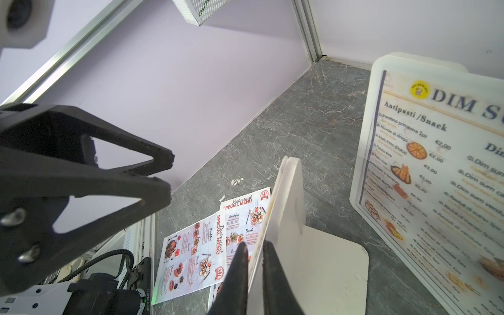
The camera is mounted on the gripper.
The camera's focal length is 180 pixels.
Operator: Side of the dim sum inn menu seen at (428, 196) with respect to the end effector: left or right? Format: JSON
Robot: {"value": "right"}
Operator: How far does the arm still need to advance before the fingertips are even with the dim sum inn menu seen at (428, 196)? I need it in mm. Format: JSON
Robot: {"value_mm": 61}
